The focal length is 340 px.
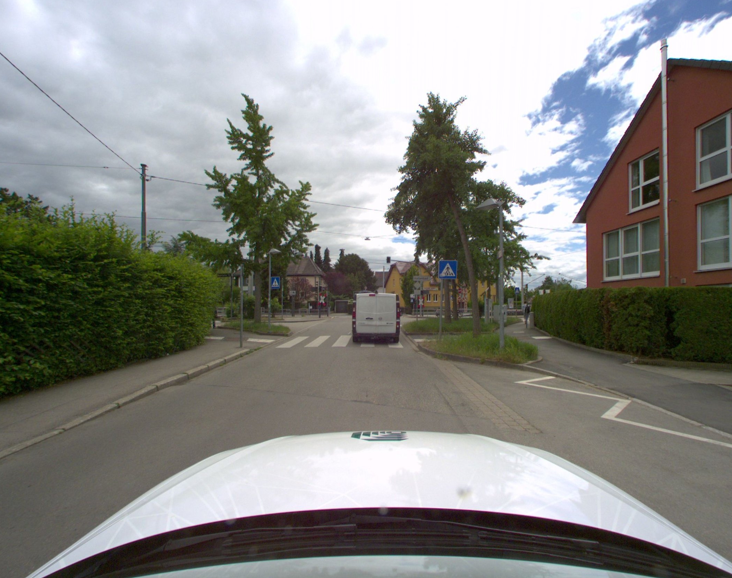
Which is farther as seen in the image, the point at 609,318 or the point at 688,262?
the point at 688,262

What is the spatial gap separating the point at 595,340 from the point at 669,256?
5027mm

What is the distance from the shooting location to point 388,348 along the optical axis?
1139 centimetres

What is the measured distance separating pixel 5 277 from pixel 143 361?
3798 millimetres

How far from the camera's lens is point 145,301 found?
8.52m

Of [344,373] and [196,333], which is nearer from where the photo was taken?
[344,373]

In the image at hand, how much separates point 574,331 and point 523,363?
14.9 feet

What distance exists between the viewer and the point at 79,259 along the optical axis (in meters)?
6.87

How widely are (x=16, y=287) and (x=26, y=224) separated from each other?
146 cm

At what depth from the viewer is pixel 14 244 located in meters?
5.41

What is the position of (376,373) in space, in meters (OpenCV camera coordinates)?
(0.23, 1.81, 7.21)

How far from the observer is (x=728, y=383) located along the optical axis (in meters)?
6.13

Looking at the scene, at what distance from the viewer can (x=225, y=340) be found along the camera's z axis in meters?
13.3

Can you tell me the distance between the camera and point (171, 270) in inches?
377

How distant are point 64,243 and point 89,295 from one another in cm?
104

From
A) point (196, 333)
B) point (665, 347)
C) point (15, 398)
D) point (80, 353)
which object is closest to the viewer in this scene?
point (15, 398)

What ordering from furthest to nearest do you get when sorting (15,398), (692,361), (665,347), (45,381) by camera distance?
(665,347)
(692,361)
(45,381)
(15,398)

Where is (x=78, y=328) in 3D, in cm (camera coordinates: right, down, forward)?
(-556, 76, 663)

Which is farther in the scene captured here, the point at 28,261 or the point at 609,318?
the point at 609,318

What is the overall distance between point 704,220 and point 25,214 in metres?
18.2

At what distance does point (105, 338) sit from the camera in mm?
7353

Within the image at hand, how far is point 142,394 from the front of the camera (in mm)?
5802

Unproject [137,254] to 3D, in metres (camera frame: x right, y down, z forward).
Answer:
(-5.51, -0.81, 8.32)
